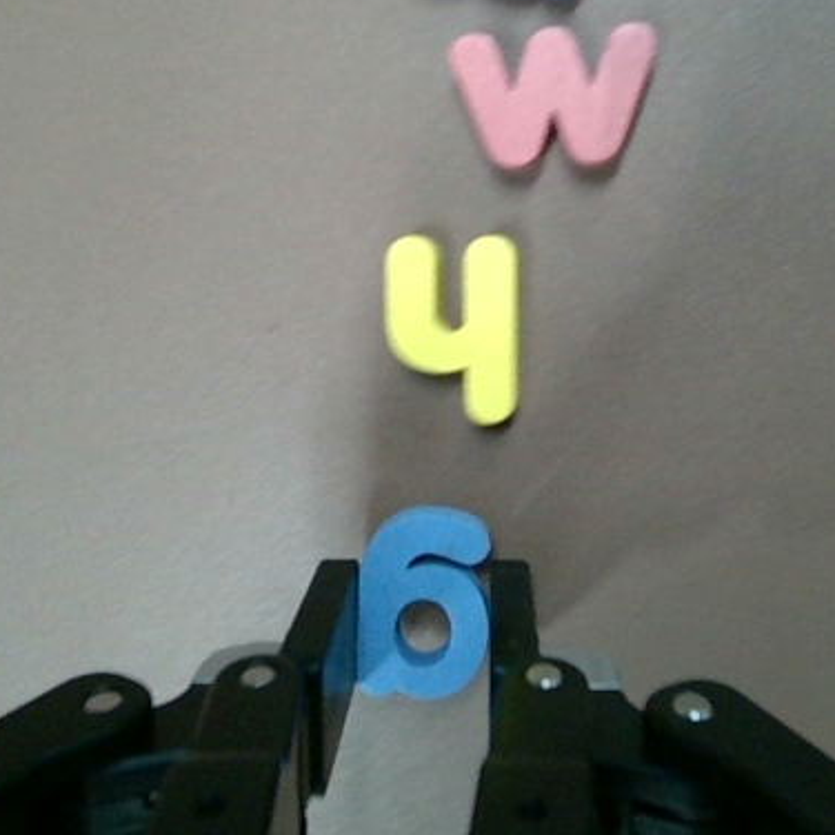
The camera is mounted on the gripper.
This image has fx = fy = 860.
how wide the blue foam letter seen at (420, 556) is?
Around 2.2 centimetres
Can you estimate how long the blue foam letter seen at (420, 556) is?
Around 3.3 centimetres
What's the range from the camera to the blue foam letter seen at (420, 556)?
Around 15.1 centimetres
